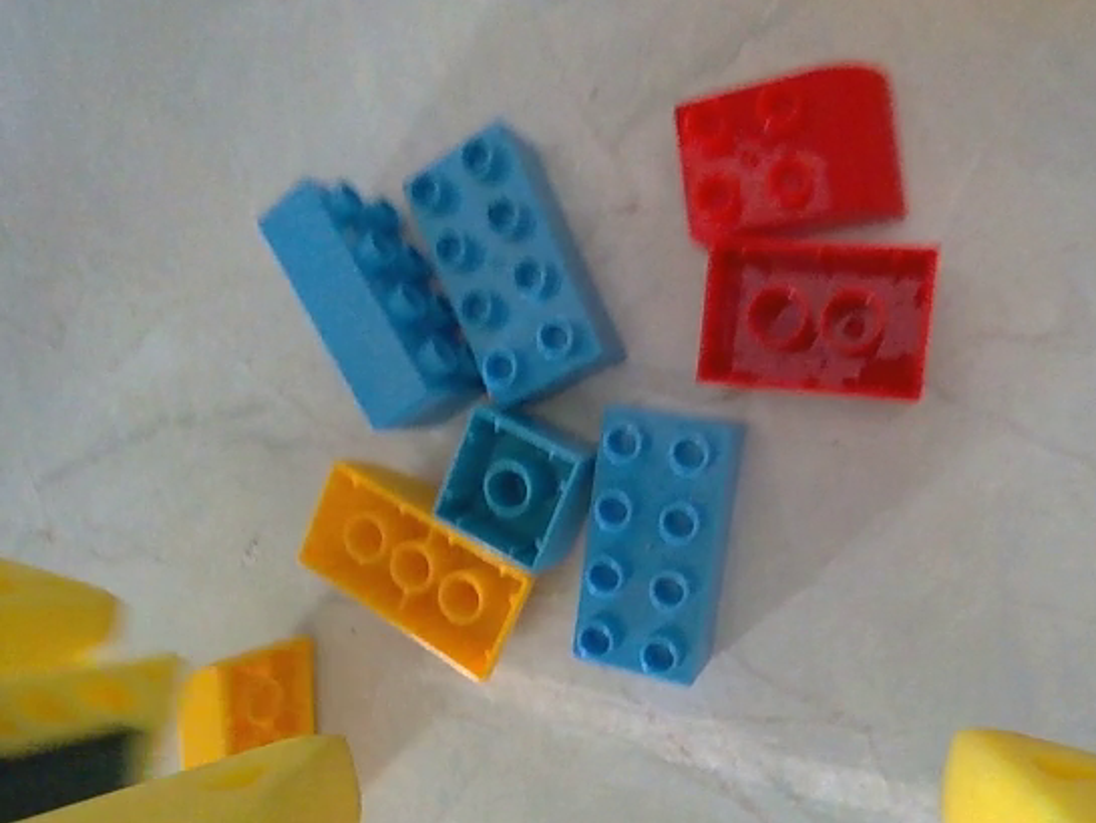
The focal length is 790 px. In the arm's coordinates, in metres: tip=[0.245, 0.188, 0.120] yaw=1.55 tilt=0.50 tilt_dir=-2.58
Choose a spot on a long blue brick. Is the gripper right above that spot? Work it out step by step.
Long blue brick: pixel (662, 544)
Going straight down, the gripper lands at: (771, 592)
Gap right in the picture ~ -0.023 m
Gap up in the picture ~ 0.015 m
Picture right, in the arm's axes = (cos(yaw), sin(yaw)) = (cos(1.55), sin(1.55)) = (0.021, 1.000)
Picture up, in the arm's axes = (-sin(yaw), cos(yaw)) = (-1.000, 0.021)
Move = gap right * picture right + gap up * picture up = -0.023 * (0.021, 1.000) + 0.015 * (-1.000, 0.021) = (-0.015, -0.023) m
Goal = tip + move = (0.245, 0.188) + (-0.015, -0.023) = (0.230, 0.165) m
Distance to move = sqrt((-0.015)**2 + (-0.023)**2) = 0.027 m
Lined up (within 0.02 m)? 0.027 >= 0.02, so no
